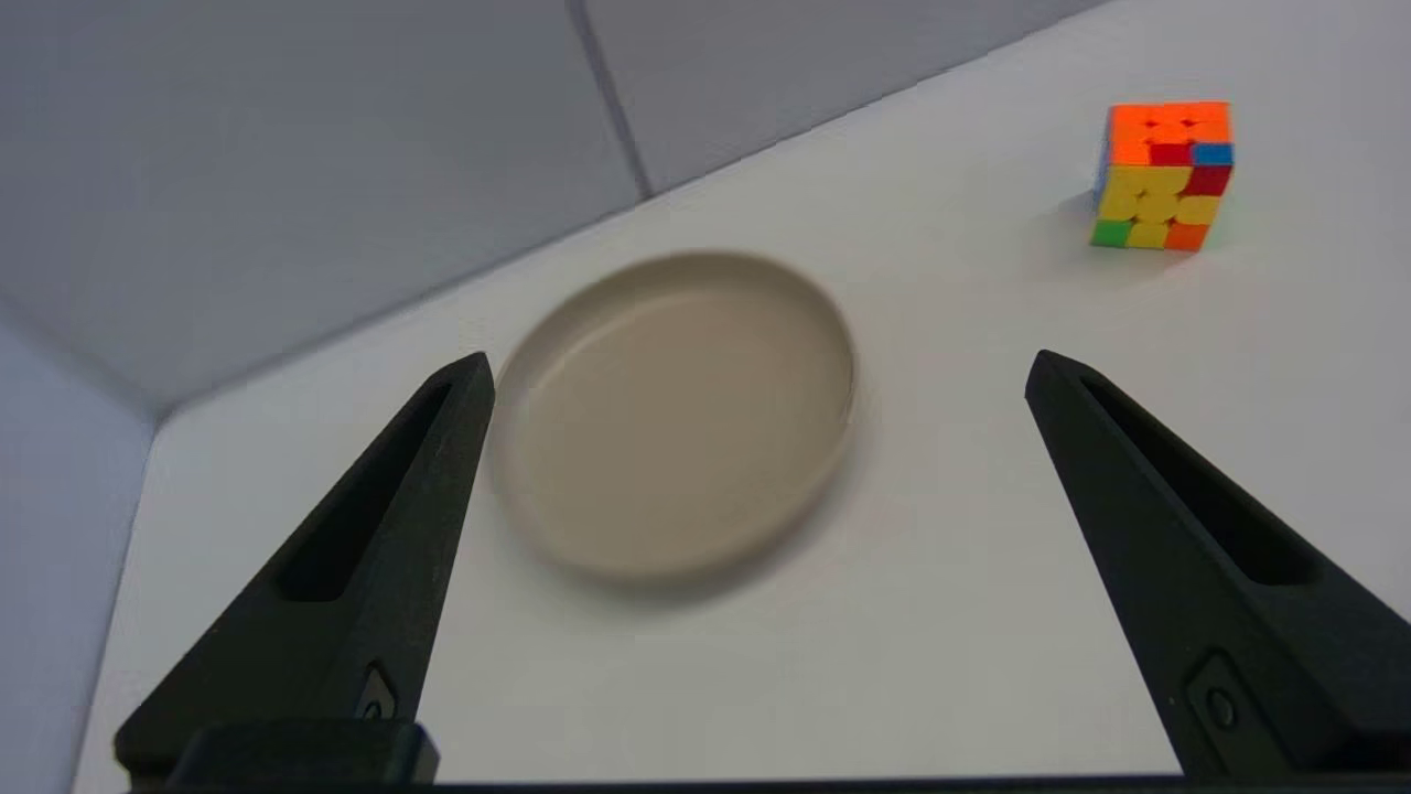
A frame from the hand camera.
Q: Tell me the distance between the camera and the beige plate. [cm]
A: Its depth is about 40 centimetres.
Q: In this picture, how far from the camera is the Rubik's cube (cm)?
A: Roughly 35 centimetres from the viewpoint.
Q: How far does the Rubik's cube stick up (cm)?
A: It stands 6 centimetres high.
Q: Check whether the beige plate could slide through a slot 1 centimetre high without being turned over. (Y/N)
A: N
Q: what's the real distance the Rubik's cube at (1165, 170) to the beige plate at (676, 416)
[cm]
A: About 28 centimetres.
